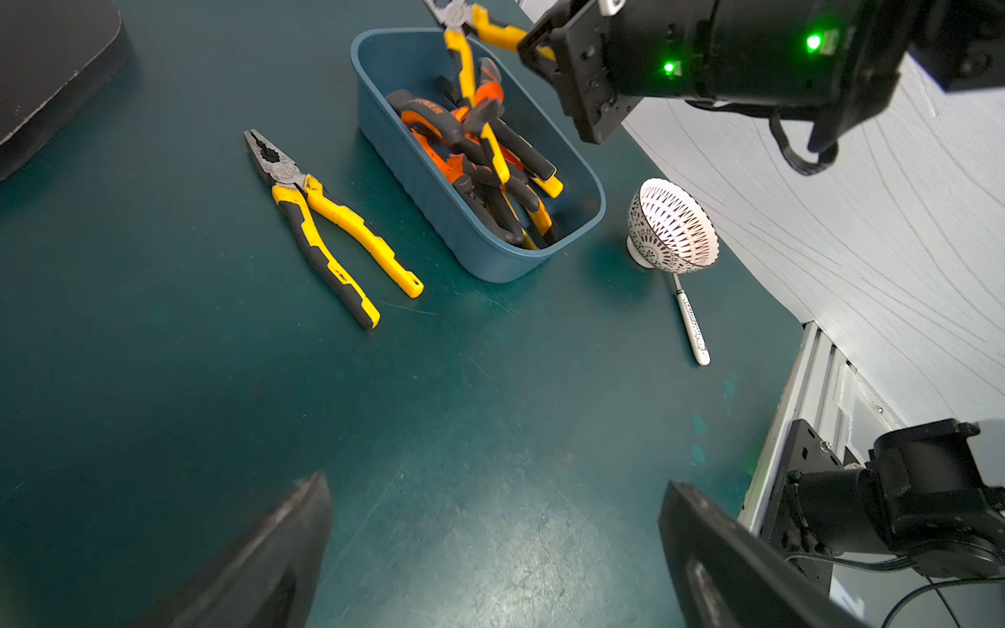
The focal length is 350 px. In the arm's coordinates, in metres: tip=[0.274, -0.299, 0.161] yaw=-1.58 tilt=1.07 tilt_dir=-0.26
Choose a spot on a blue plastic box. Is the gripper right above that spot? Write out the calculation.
Blue plastic box: at (399, 57)
Spot straight below the gripper: (395, 519)
Offset right in the image: about -0.058 m
Offset up in the image: about 0.357 m
Image right, in the arm's axes = (cos(yaw), sin(yaw)) = (cos(-1.58), sin(-1.58)) = (-0.009, -1.000)
Image up, in the arm's axes = (-sin(yaw), cos(yaw)) = (1.000, -0.009)
Move = offset right * image right + offset up * image up = -0.058 * (-0.009, -1.000) + 0.357 * (1.000, -0.009) = (0.358, 0.055) m
Target = tip + move = (0.274, -0.299) + (0.358, 0.055) = (0.632, -0.244) m
Length of the move = sqrt(0.358^2 + 0.055^2) = 0.362 m
Lined up (within 0.02 m)? 0.362 >= 0.02, so no
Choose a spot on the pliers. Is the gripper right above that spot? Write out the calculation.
Pliers: at (298, 190)
Spot straight below the gripper: (395, 519)
Offset right in the image: about -0.104 m
Offset up in the image: about 0.198 m
Image right, in the arm's axes = (cos(yaw), sin(yaw)) = (cos(-1.58), sin(-1.58)) = (-0.009, -1.000)
Image up, in the arm's axes = (-sin(yaw), cos(yaw)) = (1.000, -0.009)
Move = offset right * image right + offset up * image up = -0.104 * (-0.009, -1.000) + 0.198 * (1.000, -0.009) = (0.199, 0.102) m
Target = tip + move = (0.274, -0.299) + (0.199, 0.102) = (0.473, -0.197) m
Length of the move = sqrt(0.199^2 + 0.102^2) = 0.224 m
Lined up (within 0.02 m)? 0.224 >= 0.02, so no
